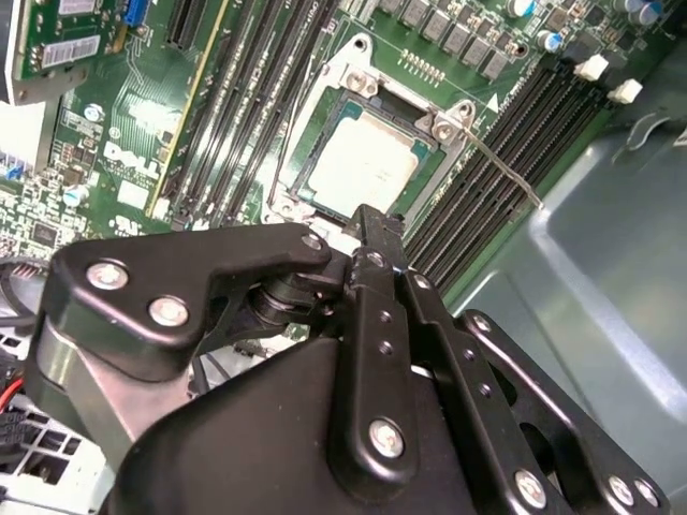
Report the depth value at pixel x=69, y=41. Roughly is fine.
Answer: ~13 centimeters
Give the range difference of pixel x=68, y=158 relative to pixel x=345, y=427. Roughly is fine.
Answer: ~14 centimeters
Work out how far pixel x=557, y=209 is from pixel x=345, y=427. Roughly is fine.
Answer: ~19 centimeters
Going by depth from the camera, is pixel x=380, y=131 the nearer one relative to pixel x=61, y=48? Write 1 for yes and 0 for no.
Answer: 0
From pixel x=68, y=158, how far is pixel x=69, y=41? Roughly is fine.
Answer: ~9 centimeters
How far does the camera sit from pixel x=318, y=147? Roughly is fine.
Answer: ~20 centimeters
